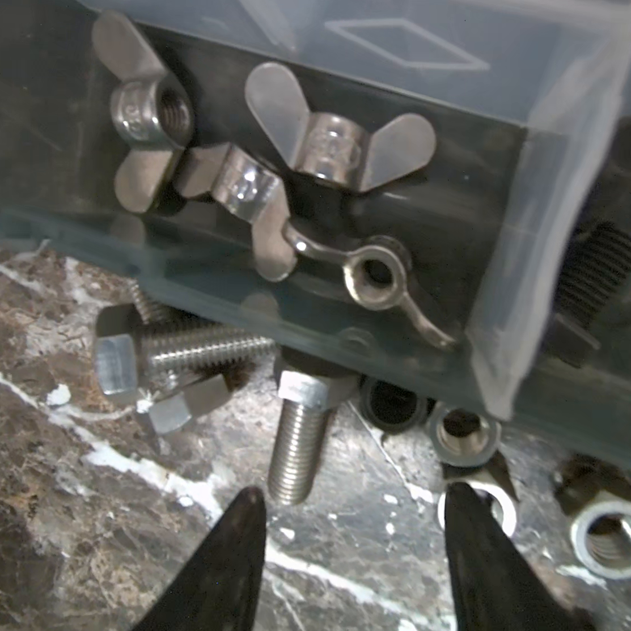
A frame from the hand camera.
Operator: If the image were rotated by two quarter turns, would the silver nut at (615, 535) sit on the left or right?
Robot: left
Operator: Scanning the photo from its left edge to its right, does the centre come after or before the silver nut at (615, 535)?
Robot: before
